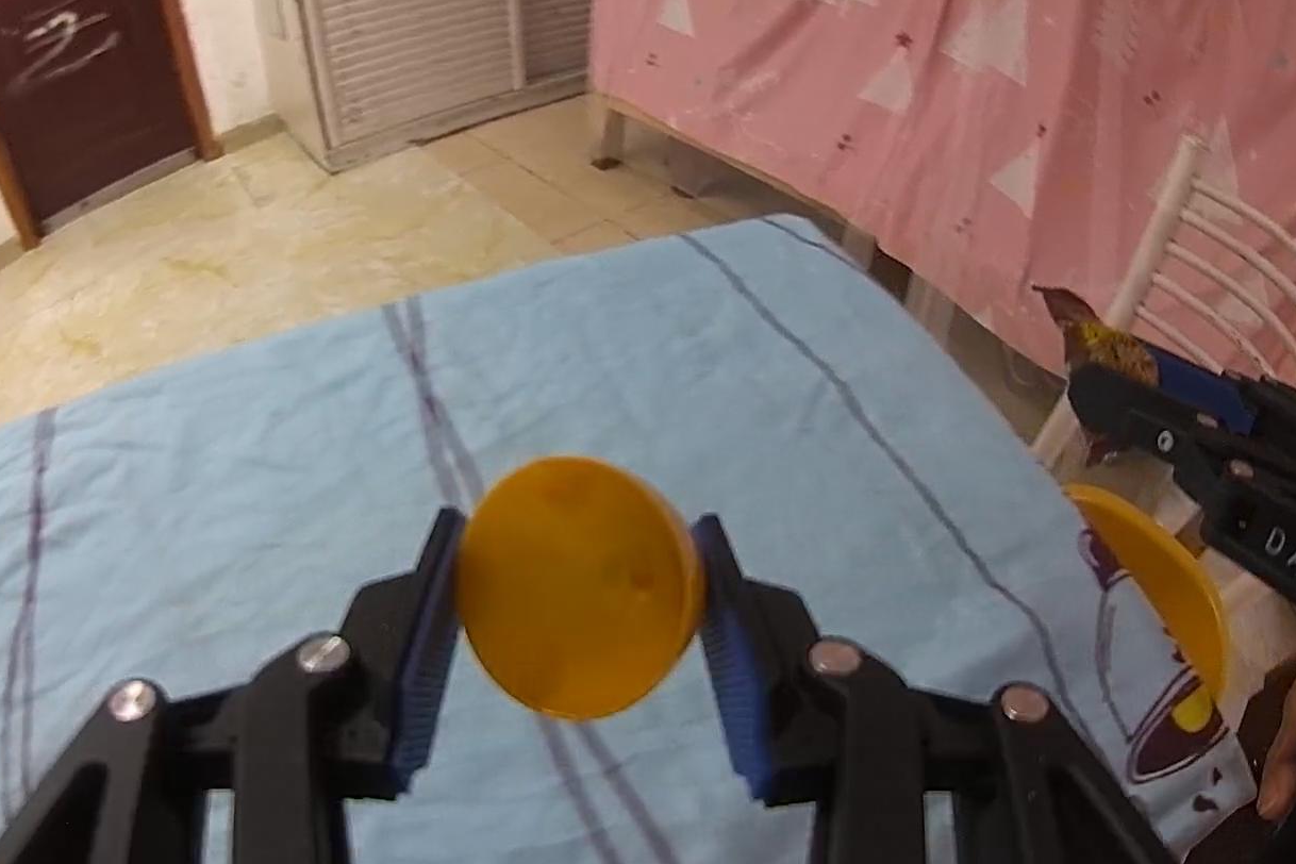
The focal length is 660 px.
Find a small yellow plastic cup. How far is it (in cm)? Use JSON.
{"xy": [576, 569], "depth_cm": 10.3}
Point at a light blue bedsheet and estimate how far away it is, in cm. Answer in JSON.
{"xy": [197, 516], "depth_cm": 23.0}
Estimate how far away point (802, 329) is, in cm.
30.8
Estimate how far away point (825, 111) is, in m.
1.29
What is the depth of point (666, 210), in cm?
180.9
